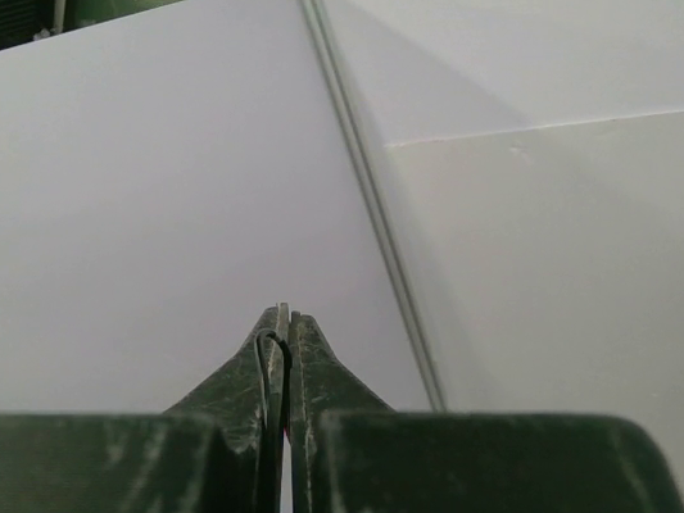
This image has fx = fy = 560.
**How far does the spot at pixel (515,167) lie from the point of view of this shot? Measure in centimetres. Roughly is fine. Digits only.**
76

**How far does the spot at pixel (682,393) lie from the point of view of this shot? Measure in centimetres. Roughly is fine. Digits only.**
68

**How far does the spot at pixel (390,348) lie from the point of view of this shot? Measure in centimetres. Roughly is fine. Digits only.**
113

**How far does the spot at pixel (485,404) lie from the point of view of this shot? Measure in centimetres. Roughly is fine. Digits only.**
106

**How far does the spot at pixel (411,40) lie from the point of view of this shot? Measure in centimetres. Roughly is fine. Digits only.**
82

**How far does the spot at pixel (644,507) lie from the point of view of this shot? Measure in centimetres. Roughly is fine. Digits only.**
3

